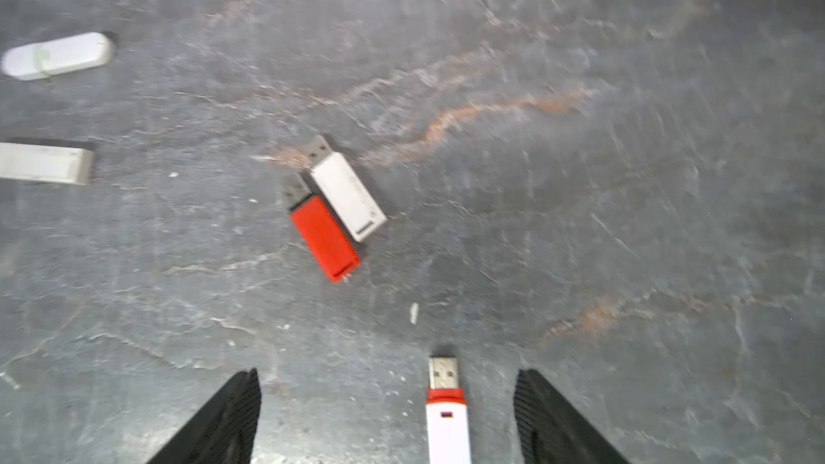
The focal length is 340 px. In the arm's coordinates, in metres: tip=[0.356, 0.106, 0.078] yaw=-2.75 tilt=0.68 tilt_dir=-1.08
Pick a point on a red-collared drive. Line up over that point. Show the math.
Red-collared drive: pixel (448, 439)
Where the gripper would land: (401, 339)
Offset right in the image ≈ 0.021 m
Offset up in the image ≈ -0.036 m
Image right, in the arm's axes = (cos(yaw), sin(yaw)) = (cos(-2.75), sin(-2.75)) = (-0.924, -0.382)
Image up, in the arm's axes = (-sin(yaw), cos(yaw)) = (0.382, -0.924)
Move = offset right * image right + offset up * image up = 0.021 * (-0.924, -0.382) + (-0.036) * (0.382, -0.924) = (-0.033, 0.025) m
New position = tip + move = (0.356, 0.106) + (-0.033, 0.025) = (0.323, 0.131) m
Distance to move = sqrt((-0.033)^2 + 0.025^2) = 0.041 m
Lined up before moving (within 0.02 m)? 0.041 >= 0.02, so no
